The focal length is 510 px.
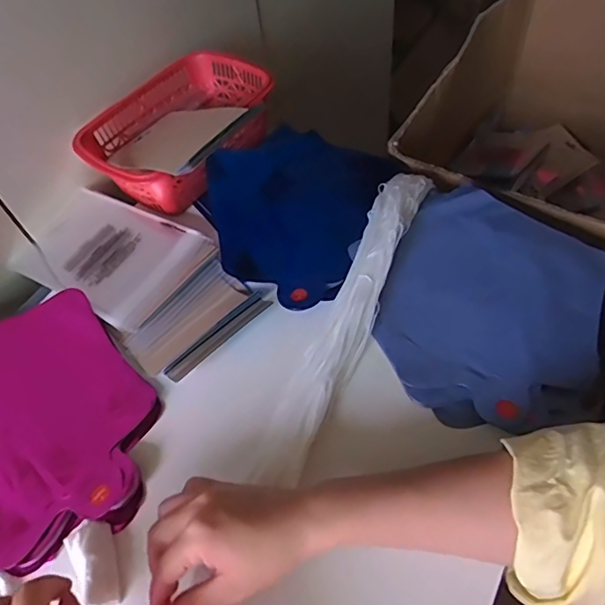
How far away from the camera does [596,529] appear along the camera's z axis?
306mm

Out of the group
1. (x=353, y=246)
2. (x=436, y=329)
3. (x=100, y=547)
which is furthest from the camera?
(x=353, y=246)

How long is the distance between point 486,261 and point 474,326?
3.25 inches

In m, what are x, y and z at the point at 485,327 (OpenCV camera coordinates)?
(0.168, 0.023, 0.469)

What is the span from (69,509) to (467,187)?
0.499 metres

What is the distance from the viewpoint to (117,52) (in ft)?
2.131

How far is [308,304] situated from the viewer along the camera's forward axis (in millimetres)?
491

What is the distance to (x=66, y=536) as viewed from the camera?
376 mm

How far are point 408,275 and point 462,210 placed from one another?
11.5 centimetres

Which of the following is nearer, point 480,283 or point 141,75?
point 480,283

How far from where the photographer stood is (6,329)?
1.651 ft

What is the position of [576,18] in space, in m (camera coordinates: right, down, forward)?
(0.523, -0.541, 0.978)

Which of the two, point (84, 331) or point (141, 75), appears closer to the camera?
point (84, 331)

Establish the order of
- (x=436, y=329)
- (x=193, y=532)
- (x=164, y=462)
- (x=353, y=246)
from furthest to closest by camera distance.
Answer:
1. (x=353, y=246)
2. (x=436, y=329)
3. (x=164, y=462)
4. (x=193, y=532)

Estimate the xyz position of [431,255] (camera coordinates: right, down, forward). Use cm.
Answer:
(13.0, -4.8, 51.9)

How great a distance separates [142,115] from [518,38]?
72.5 cm

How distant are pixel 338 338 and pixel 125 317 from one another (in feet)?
0.678

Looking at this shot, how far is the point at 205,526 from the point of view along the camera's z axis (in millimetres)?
313

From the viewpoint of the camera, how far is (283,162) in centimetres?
59.5

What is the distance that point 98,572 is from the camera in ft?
1.204

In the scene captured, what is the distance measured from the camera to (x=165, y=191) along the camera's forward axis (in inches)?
21.44

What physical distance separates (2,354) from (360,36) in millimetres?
942

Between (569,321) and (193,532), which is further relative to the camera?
(569,321)
